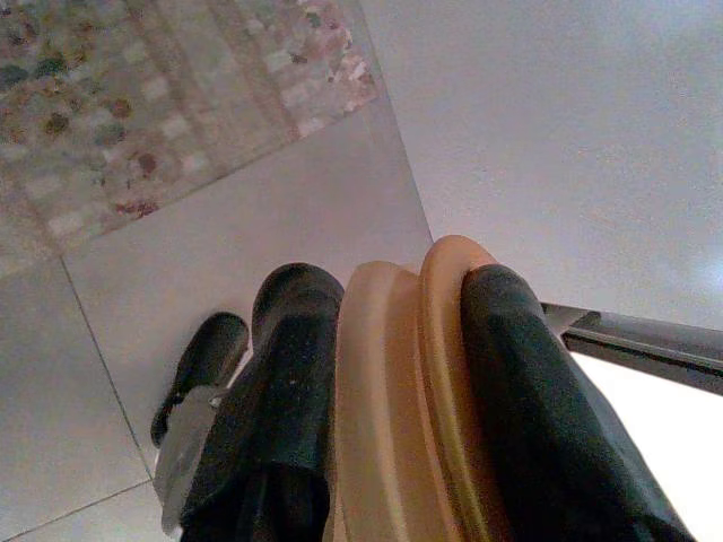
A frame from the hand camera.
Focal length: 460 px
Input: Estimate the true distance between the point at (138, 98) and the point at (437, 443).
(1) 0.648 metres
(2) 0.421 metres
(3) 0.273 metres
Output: (1) 0.648 metres
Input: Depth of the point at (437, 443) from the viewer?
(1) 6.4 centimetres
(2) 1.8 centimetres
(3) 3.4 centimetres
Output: (1) 6.4 centimetres
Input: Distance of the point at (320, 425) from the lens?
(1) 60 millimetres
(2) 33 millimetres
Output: (1) 60 millimetres
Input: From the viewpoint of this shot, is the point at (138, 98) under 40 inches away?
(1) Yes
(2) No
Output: (1) Yes
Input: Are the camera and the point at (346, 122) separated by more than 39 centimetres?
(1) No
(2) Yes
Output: (2) Yes
